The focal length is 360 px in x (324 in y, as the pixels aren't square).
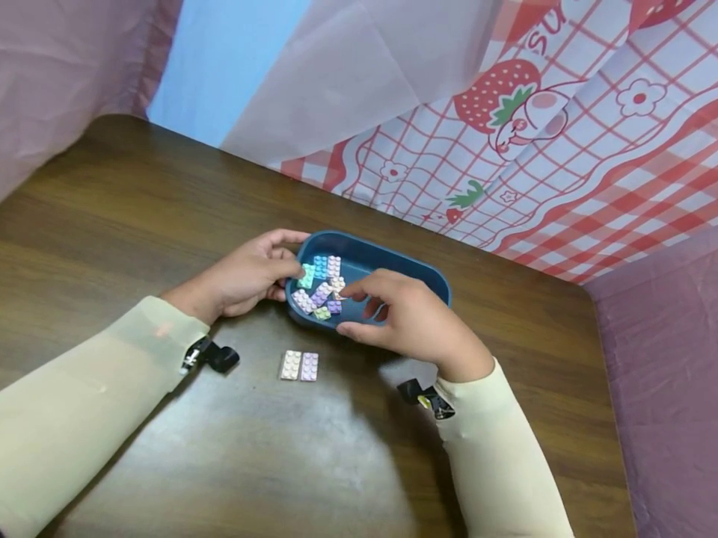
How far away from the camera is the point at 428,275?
588 mm

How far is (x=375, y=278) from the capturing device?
0.425 meters

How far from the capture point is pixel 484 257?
0.723 metres

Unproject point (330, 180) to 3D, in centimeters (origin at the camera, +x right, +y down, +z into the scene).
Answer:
(-4.9, -17.5, 65.1)

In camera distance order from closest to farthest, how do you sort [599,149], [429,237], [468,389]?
[468,389]
[599,149]
[429,237]

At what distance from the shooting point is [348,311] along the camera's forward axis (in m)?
0.542

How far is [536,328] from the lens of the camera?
671mm

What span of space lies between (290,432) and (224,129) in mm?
498

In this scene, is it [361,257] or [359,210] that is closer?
[361,257]

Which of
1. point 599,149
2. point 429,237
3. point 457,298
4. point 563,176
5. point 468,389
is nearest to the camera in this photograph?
point 468,389

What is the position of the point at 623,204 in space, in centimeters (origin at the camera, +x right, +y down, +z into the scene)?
(42.1, -11.5, 54.3)

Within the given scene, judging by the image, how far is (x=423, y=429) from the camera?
502mm

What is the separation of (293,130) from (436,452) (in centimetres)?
54.8

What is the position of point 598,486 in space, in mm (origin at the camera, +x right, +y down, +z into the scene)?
(382, 384, 548)

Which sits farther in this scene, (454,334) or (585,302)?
(585,302)

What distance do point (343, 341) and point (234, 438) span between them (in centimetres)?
19.0

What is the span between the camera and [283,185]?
2.148 feet

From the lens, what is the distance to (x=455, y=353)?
14.94 inches

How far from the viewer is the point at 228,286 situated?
0.433 m

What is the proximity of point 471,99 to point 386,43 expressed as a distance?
5.06 inches

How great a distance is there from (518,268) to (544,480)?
0.471 metres

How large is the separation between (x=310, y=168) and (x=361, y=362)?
14.57 inches

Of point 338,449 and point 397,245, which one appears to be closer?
point 338,449
